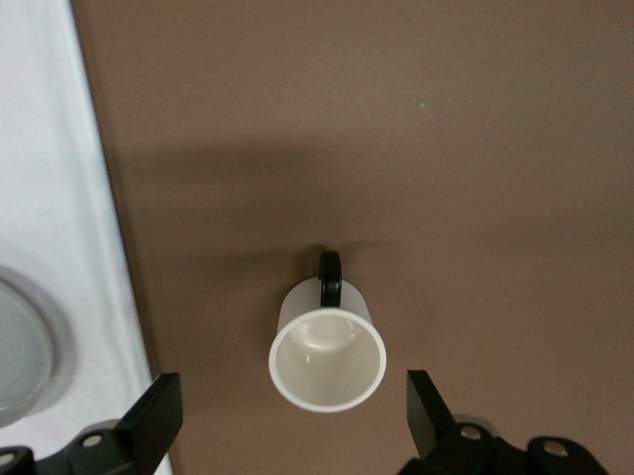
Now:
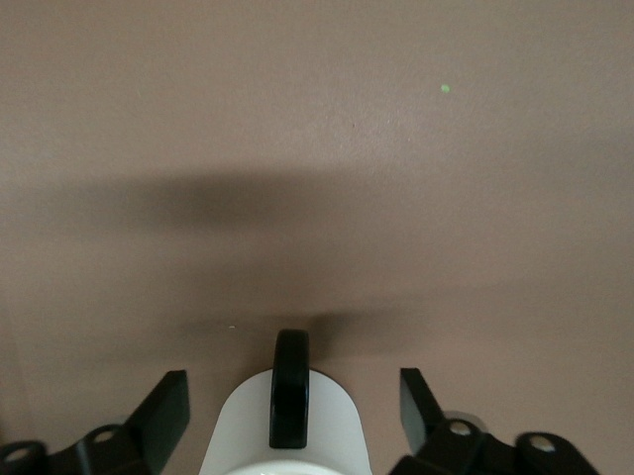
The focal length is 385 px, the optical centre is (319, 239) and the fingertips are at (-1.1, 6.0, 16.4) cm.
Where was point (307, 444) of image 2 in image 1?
[341, 305]
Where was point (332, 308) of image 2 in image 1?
[347, 239]
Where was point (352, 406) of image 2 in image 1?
[362, 299]
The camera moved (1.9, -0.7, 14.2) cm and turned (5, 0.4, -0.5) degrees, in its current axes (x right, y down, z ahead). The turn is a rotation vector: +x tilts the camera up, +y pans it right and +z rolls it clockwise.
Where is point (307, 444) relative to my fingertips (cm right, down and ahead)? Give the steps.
In image 1: (341, 305)
Lens distortion: small
With the camera's turn undone = (341, 305) rotated by (-5, -0.4, 0.5) degrees = (338, 340)
Shift in y = 340 - 444 = -104 px
Pixels from centre = 340 - 239 = 101 px
Depth = (focal length * move down - pixels from centre * move ahead) / shift = (385 * (-0.7) - 101 * 14.2) / (-104) = (-269.5 - 1434.2) / (-104) = -1703.7 / (-104) = 16.4 cm
Right of the camera = (x - centre x) * depth / focal length = (307 - 319) * 16.4 / 385 = -0.5 cm
Down from the camera = (y - centre y) * depth / focal length = (444 - 239) * 16.4 / 385 = 8.7 cm
From the fingertips = (right, down, depth) - fingertips = (-0.5, 8.7, 16.4) - (-1.1, 6.0, 16.4) = (0.6, 2.7, 0.0) cm
Between the fingers? no
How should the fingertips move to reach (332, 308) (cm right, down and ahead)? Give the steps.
In image 1: (347, 239)
Lens distortion: small
With the camera's turn undone = (347, 239) rotated by (-5, -0.4, 0.5) degrees = (344, 273)
Shift in y = 273 - 308 = -35 px
Pixels from centre = 273 - 239 = 34 px
Depth = (focal length * move down - pixels from centre * move ahead) / shift = (385 * (-0.7) - 34 * 14.2) / (-35) = (-269.5 - 482.8) / (-35) = -752.3 / (-35) = 21.5 cm
Right of the camera = (x - centre x) * depth / focal length = (332 - 319) * 21.5 / 385 = 0.7 cm
Down from the camera = (y - centre y) * depth / focal length = (308 - 239) * 21.5 / 385 = 3.9 cm
From the fingertips = (right, down, depth) - fingertips = (0.7, 3.9, 21.5) - (-1.1, 6.0, 16.4) = (1.8, -2.1, 5.1) cm
Between the fingers? no
